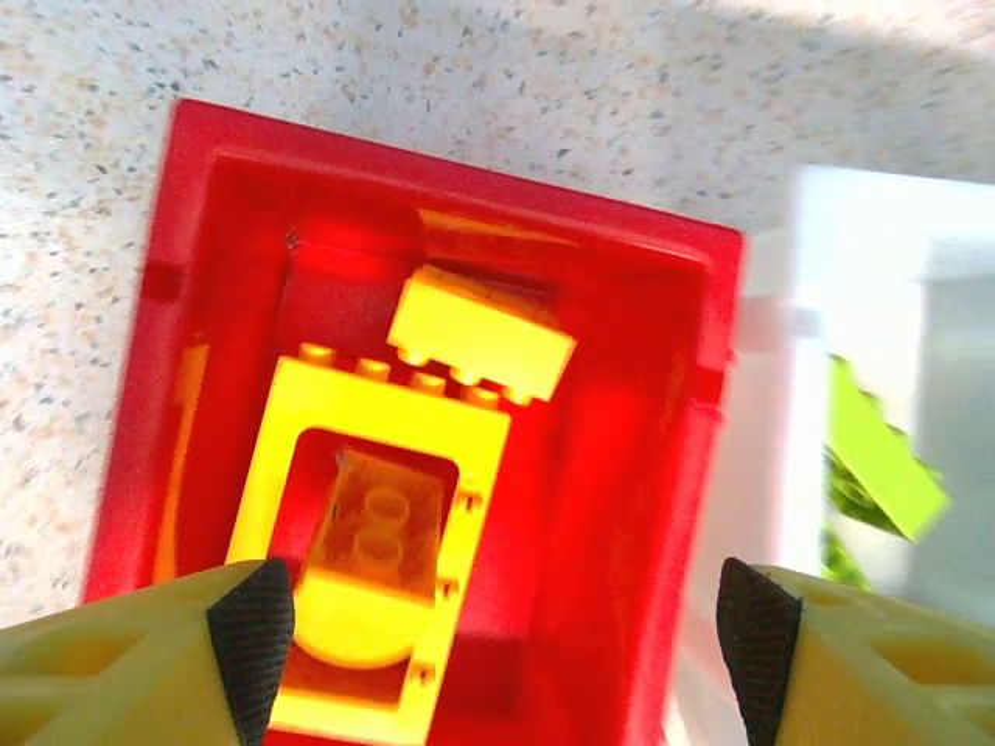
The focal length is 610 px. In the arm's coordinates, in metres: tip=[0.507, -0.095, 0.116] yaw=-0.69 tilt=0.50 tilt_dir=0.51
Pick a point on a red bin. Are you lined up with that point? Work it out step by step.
Red bin: pixel (467, 184)
Spot straight below the gripper: (455, 496)
Error right in the image ≈ -0.003 m
Error up in the image ≈ 0.071 m
Image right, in the arm's axes = (cos(yaw), sin(yaw)) = (cos(-0.69), sin(-0.69)) = (0.771, -0.637)
Image up, in the arm's axes = (-sin(yaw), cos(yaw)) = (0.637, 0.771)
Move = error right · image right + error up · image up = -0.003 · (0.771, -0.637) + 0.071 · (0.637, 0.771) = (0.043, 0.057) m
New position = tip + move = (0.507, -0.095) + (0.043, 0.057) = (0.550, -0.038) m
Distance to move = √(0.043² + 0.057²) = 0.071 m
Lined up (within 0.02 m)? 0.071 ≥ 0.02, so no
